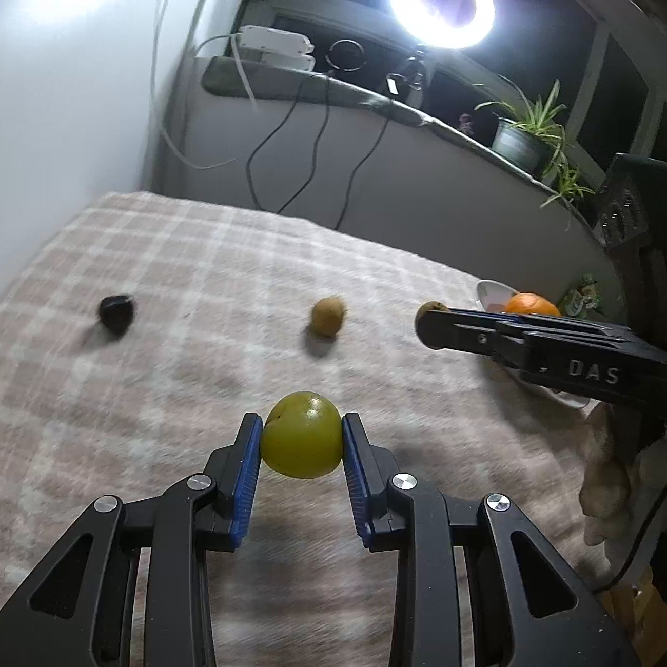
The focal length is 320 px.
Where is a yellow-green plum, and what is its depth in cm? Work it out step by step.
Pixel: (301, 435)
Opposite edges: (261, 435), (341, 435)
Size in the image = 341 - 261 = 80 px
Physical size ≈ 2.9 cm
Distance from the camera = focal length * physical size / size in the image = 320 * 2.9 / 80 = 11.6 cm
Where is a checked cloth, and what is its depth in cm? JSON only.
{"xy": [206, 288], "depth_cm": 22.1}
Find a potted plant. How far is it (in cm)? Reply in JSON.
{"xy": [529, 134], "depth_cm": 48.7}
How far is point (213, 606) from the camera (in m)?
0.09
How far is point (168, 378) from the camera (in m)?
0.16
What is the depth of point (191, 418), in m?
0.15
